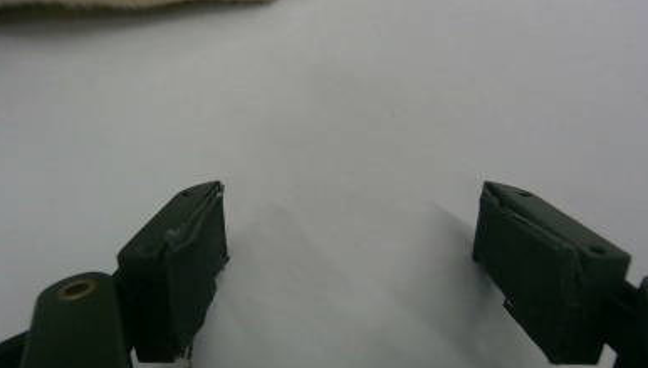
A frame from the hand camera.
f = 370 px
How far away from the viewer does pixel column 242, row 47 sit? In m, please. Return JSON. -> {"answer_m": 0.148}
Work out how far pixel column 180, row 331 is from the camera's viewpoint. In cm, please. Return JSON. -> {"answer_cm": 6.4}
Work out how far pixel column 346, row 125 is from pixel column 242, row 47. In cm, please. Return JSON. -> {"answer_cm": 5.7}
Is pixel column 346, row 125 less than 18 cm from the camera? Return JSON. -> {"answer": true}
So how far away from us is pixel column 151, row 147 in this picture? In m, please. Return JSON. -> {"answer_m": 0.123}
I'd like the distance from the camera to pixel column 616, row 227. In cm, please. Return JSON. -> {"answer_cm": 11.1}
